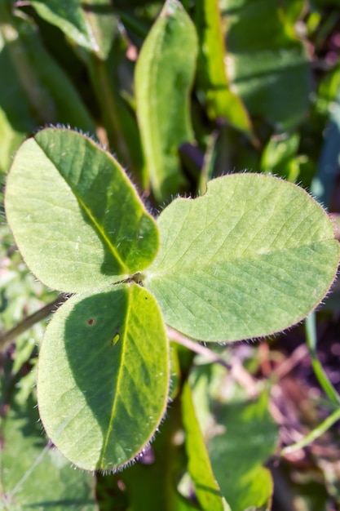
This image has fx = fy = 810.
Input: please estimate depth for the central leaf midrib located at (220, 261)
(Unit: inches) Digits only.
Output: 3.9
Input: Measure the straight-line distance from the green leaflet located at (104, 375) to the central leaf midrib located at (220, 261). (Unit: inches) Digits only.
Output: 0.8
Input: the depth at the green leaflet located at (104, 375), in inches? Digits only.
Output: 3.8
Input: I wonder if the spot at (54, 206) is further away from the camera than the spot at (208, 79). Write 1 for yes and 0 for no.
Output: 0
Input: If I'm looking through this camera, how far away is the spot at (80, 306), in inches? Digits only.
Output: 3.8
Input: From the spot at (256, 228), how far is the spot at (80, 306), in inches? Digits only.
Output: 0.9
